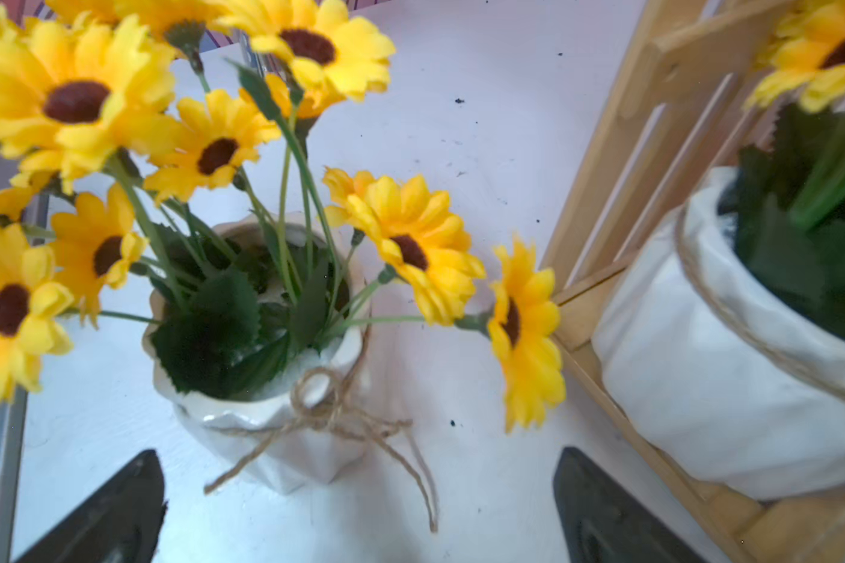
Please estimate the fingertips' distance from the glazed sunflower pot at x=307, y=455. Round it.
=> roughly 6 cm
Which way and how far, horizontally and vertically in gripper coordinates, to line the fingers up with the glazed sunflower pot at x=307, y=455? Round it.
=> left 2 cm; down 4 cm
